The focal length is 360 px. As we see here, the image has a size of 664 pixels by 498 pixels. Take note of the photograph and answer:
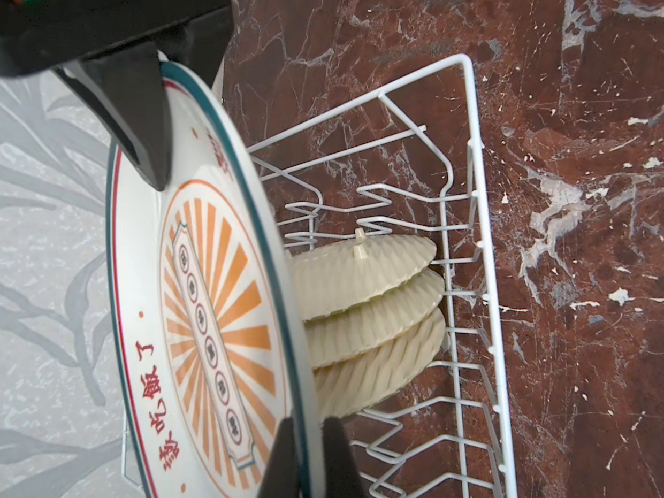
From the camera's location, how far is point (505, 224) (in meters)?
0.29

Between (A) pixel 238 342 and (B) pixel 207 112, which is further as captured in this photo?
(A) pixel 238 342

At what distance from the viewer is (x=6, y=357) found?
40.4cm

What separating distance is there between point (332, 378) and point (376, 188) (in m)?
0.21

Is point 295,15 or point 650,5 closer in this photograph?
point 650,5

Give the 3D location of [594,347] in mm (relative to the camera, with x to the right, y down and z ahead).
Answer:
(178, 62, 257)

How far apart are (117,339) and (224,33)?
0.18 metres

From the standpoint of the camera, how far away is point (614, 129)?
0.834ft

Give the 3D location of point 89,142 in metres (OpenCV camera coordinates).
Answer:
(-0.326, -0.135, 0.462)

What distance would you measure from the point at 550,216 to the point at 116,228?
29.6 centimetres

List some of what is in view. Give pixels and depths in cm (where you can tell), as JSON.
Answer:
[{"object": "white wire dish rack", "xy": [475, 245]}, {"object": "white sunburst plate", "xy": [203, 312], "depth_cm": 15.8}]

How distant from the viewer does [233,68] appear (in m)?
0.55

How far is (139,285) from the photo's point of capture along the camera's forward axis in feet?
0.67

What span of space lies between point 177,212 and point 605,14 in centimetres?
31.5

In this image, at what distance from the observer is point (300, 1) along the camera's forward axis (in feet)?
1.51

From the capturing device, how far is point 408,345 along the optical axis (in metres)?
0.22

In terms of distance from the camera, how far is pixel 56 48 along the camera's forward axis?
8.0 cm

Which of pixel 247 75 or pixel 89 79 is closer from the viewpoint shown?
pixel 89 79
